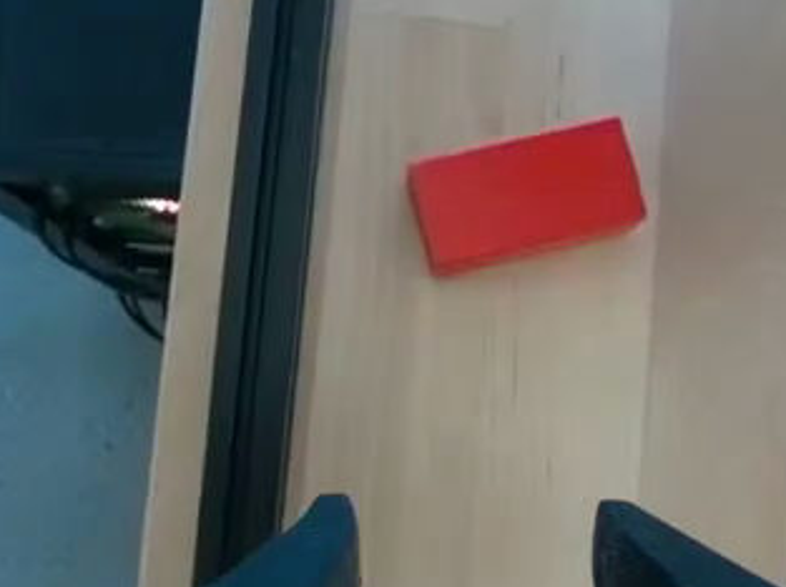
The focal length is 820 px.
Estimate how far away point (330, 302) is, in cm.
23.0
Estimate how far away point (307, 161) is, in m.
0.221
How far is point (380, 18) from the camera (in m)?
0.235
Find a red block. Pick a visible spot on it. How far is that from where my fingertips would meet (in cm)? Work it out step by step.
Where the fingertips would meet: at (482, 538), depth ≈ 11.0 cm
Red block: at (526, 191), depth ≈ 22.0 cm
Ahead = object depth - fingertip depth = 22.0 - 11.0 = 11.0 cm
Right of the fingertips ≈ 2.2 cm
Down from the fingertips ≈ -7.5 cm
Distance = √(ahead² + right² + down²) = √(11.0² + 2.2² + (-7.5)²) = 13.5 cm
